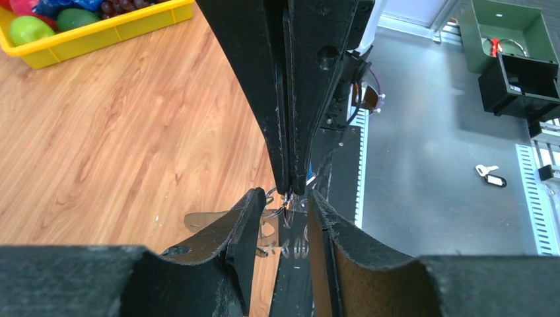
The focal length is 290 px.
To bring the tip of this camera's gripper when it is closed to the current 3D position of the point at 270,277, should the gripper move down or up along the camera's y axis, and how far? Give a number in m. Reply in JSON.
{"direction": "down", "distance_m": 0.167}

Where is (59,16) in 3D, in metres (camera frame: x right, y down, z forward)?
(-0.444, -0.284, 0.557)

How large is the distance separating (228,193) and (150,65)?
0.335 metres

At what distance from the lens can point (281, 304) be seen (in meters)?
0.435

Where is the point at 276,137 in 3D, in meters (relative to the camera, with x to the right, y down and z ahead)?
(-0.004, -0.010, 0.126)

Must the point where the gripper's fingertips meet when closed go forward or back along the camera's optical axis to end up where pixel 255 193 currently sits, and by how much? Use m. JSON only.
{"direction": "back", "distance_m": 0.018}

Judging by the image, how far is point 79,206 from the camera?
46.2 centimetres

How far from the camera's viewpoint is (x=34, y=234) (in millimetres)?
437

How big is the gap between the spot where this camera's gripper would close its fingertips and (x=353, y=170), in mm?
420

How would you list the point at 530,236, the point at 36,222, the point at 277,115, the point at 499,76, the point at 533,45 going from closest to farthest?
1. the point at 277,115
2. the point at 36,222
3. the point at 530,236
4. the point at 499,76
5. the point at 533,45

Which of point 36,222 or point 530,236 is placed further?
point 530,236

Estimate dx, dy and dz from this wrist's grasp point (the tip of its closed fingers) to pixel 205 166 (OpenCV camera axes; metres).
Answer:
(-0.144, -0.007, 0.369)

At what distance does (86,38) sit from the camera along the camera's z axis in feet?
1.838

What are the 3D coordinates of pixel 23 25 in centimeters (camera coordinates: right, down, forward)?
(-48.0, -24.9, 52.0)

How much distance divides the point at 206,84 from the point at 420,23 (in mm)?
592

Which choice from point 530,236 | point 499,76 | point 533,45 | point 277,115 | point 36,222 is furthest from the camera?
point 533,45

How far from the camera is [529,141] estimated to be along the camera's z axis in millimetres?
636

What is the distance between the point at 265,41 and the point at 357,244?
0.069 meters

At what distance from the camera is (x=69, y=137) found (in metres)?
0.511

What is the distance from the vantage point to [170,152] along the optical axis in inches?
20.57

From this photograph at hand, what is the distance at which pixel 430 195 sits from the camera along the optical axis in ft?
1.793

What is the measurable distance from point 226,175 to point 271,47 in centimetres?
43.7

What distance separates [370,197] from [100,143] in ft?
1.654

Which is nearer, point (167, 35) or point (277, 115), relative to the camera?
point (277, 115)

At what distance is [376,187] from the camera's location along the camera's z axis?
0.540 m

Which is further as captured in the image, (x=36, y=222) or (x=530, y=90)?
(x=530, y=90)

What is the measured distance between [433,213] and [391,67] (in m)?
0.360
